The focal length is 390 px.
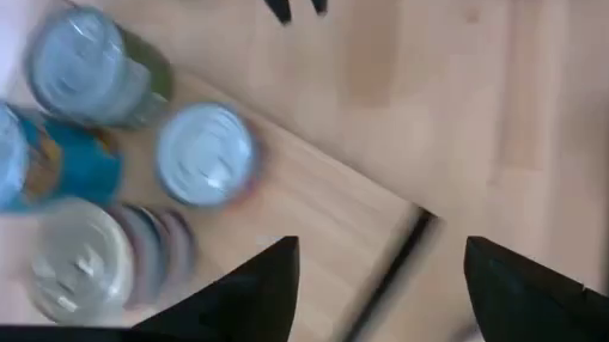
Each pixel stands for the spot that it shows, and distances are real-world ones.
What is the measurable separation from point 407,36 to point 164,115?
0.747 ft

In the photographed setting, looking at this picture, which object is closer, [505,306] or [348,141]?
[505,306]

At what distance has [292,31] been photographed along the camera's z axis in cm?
37.6

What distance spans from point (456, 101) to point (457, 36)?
0.187ft

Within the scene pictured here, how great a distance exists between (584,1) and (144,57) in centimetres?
36.3

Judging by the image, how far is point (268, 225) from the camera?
0.322 m

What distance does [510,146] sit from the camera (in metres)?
0.316

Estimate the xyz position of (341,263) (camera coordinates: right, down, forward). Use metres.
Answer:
(0.030, 0.074, 0.304)

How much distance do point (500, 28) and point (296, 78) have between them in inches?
7.33

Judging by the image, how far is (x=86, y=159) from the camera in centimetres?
32.6

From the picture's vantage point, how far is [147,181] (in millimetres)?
355

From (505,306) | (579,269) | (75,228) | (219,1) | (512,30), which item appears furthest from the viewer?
(219,1)

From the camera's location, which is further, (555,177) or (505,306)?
(555,177)

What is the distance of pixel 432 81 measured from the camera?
13.25 inches

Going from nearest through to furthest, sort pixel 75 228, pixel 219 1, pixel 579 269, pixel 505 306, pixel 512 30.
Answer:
pixel 505 306 < pixel 75 228 < pixel 579 269 < pixel 512 30 < pixel 219 1

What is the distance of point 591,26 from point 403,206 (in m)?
0.218

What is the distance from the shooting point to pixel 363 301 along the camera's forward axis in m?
0.299

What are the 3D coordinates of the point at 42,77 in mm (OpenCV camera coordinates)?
(-198, -71, 312)

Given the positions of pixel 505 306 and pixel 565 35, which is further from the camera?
pixel 565 35

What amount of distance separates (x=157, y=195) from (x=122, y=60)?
0.115 m

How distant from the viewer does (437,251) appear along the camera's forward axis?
327 millimetres

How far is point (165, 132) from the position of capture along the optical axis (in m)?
0.317

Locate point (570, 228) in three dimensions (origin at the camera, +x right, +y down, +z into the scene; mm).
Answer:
(219, 48, 299)
